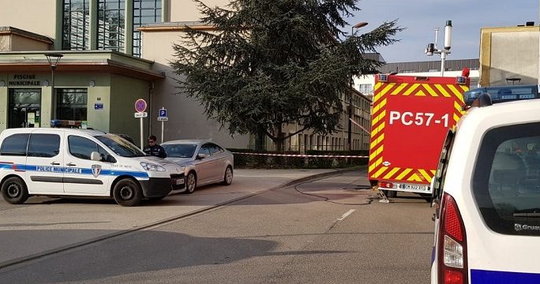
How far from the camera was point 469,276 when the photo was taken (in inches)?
122

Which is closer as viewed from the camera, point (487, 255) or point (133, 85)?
point (487, 255)

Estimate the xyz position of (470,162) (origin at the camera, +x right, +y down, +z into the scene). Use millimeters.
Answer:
(1056, 106, 3164)

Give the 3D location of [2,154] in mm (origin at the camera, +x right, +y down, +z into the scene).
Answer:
(-6090, 277, 13840)

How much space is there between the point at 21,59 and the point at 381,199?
26.5 meters

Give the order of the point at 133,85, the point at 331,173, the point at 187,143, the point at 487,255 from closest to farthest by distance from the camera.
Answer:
the point at 487,255, the point at 187,143, the point at 331,173, the point at 133,85

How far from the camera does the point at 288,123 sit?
33412 mm

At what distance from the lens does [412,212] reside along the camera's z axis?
1311cm

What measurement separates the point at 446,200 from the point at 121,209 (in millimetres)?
10733

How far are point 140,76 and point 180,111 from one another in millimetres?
3557

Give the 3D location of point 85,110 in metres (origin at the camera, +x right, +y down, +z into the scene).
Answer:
(-10.75, -1.82, 35.30)

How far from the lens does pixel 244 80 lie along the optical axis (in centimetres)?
3114

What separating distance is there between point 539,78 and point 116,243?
17.1 metres

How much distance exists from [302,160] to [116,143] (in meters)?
20.4

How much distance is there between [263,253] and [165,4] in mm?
40271

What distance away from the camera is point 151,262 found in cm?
774

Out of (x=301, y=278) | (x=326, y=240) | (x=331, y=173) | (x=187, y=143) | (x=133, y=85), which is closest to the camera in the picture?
(x=301, y=278)

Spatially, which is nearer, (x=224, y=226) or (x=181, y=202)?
(x=224, y=226)

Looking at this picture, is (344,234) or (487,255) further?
(344,234)

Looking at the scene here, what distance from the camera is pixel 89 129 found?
46.9ft

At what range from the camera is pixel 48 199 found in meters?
14.8

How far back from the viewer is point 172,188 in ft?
46.8

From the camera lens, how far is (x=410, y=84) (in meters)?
13.8
